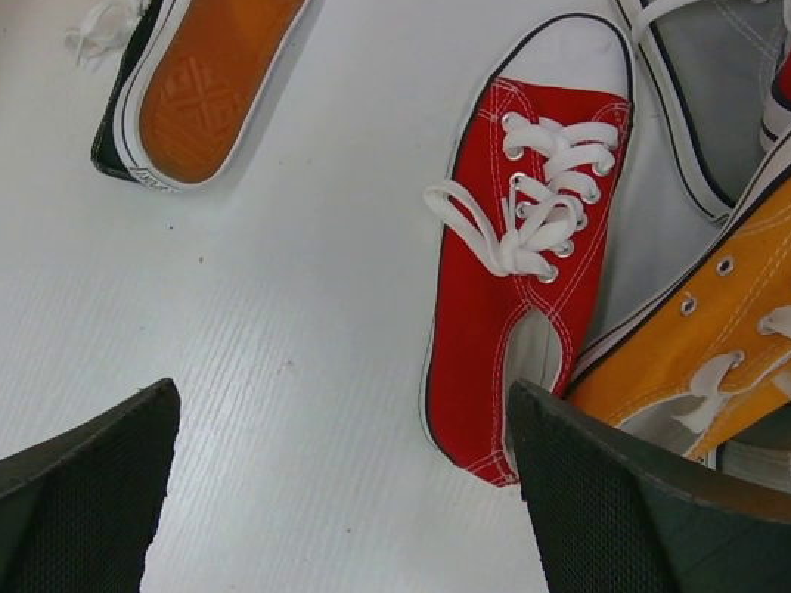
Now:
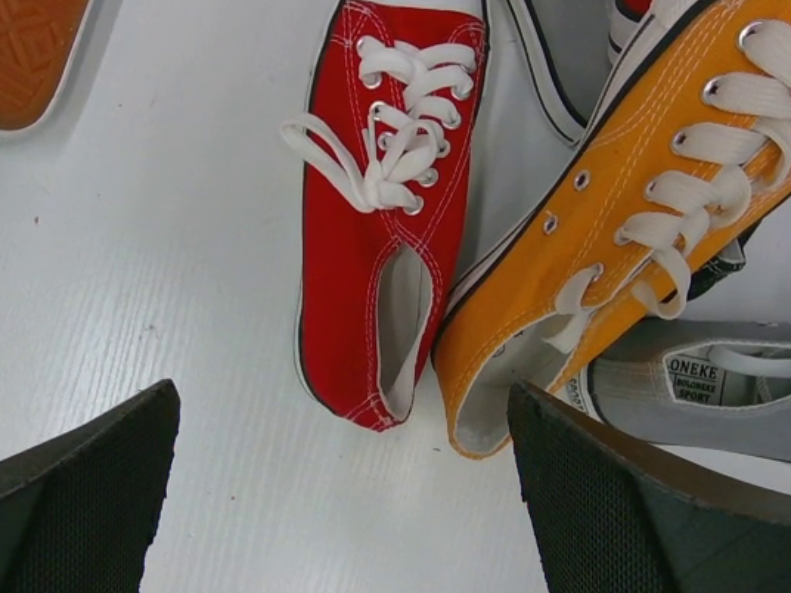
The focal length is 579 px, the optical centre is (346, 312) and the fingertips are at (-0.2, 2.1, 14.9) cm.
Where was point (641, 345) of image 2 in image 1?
[781, 434]
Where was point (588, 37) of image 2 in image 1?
[737, 119]
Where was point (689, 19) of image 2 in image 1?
out of view
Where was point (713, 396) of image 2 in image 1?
out of view
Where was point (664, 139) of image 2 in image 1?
out of view
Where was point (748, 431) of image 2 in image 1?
out of view
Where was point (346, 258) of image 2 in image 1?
[477, 317]
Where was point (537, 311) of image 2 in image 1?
[670, 390]
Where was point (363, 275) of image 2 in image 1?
[493, 334]
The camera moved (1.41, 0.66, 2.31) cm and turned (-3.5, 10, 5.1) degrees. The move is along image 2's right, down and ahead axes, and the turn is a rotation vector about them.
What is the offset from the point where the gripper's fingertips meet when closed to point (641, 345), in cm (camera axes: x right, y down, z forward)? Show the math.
In image 1: (781, 434)
Lens distortion: small
With the camera's turn undone = (781, 434) rotated by (3.5, -10, -5.1) degrees = (644, 356)
Shift in y = 356 - 345 = 11 px
Pixels from centre = 356 - 312 = 44 px
Depth = (focal length * move down - pixels from centre * move ahead) / shift = (579 * 0.66 - 44 * 2.31) / 11 = (382.14 - 101.64) / 11 = 280.5 / 11 = 25.5 cm
Right of the camera = (x - centre x) * depth / focal length = (641 - 346) * 25.5 / 579 = 13.0 cm
Down from the camera = (y - centre y) * depth / focal length = (345 - 312) * 25.5 / 579 = 1.5 cm
Offset = (right, down, depth) - fingertips = (13.0, 1.5, 25.5) - (-0.2, 2.1, 14.9) = (13.2, -0.6, 10.6) cm
Between the fingers? no
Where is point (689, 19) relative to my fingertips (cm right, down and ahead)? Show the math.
In image 1: out of view, so can't triangulate
Depth by eye: about 18.6 cm
Right of the camera: about 11.2 cm
Down from the camera: about -9.6 cm
Offset = (right, down, depth) - fingertips = (11.2, -9.6, 18.6) - (-0.2, 2.1, 14.9) = (11.4, -11.7, 3.7) cm
Between the fingers? no
